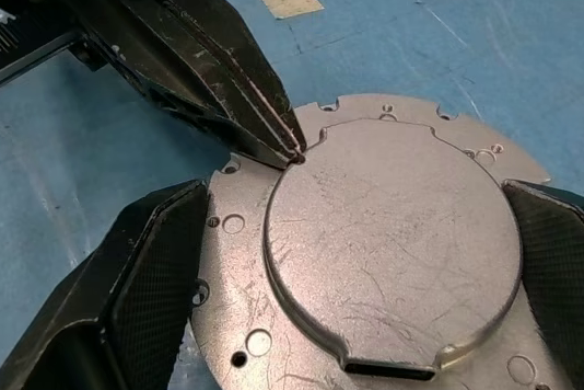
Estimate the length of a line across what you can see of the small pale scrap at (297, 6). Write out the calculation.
Real size ≈ 2.8 cm
Opposite edges: (263, 2), (321, 9)
Size in pixels = √((321 - 263)² + (9 - 2)²) = 58 px
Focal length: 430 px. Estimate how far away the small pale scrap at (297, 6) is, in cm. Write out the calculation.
Distance from the camera = focal length · real size / size in pixels = 430 · 2.8 / 58 = 20.8 cm
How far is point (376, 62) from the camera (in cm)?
18.6
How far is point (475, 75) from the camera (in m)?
0.18
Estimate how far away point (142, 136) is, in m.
0.16
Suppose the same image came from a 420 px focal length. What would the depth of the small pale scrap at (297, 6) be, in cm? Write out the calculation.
Distance from the camera = focal length · real size / size in pixels = 420 · 2.8 / 58 = 20.3 cm
